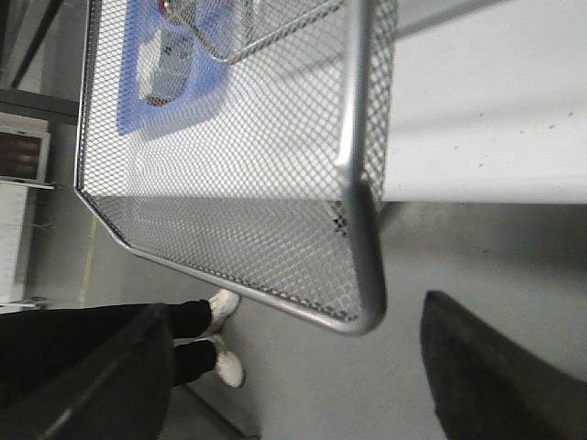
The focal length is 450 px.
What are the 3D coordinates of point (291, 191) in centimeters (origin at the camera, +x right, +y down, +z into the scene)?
(-0.3, -0.9, 19.7)

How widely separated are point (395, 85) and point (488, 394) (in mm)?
167

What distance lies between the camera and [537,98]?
168 millimetres

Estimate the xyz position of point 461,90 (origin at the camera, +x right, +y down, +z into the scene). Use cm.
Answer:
(7.0, -5.1, 19.3)

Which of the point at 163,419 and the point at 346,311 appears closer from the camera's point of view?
the point at 163,419

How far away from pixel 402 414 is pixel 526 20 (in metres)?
0.94

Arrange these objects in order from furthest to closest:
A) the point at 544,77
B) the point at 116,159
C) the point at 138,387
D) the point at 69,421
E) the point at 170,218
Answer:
1. the point at 116,159
2. the point at 170,218
3. the point at 544,77
4. the point at 138,387
5. the point at 69,421

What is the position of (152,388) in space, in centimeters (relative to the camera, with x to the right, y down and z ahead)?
(-3.2, 3.9, 9.9)

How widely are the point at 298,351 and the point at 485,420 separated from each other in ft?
3.59

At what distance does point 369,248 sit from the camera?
0.10m

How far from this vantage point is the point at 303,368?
1118 mm

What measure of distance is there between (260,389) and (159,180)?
1.09 metres

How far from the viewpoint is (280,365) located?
3.877ft

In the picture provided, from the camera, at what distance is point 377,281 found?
0.11m

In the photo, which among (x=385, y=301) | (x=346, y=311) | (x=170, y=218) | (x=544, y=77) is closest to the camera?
(x=385, y=301)

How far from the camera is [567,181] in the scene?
6.26 inches

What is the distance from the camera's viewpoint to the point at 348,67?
90 millimetres

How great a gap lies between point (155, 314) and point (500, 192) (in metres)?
0.14

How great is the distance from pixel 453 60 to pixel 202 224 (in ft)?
0.46

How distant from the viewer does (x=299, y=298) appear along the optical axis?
0.16 m

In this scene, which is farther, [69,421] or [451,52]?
[451,52]

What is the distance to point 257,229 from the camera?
0.20 m

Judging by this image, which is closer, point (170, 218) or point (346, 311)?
point (346, 311)
